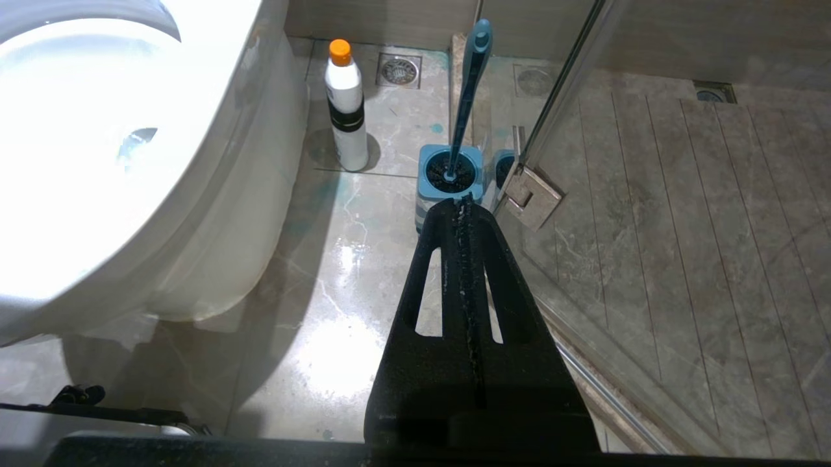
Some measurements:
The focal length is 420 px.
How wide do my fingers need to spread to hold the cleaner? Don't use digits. six centimetres
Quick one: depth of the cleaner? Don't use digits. sixty-seven centimetres
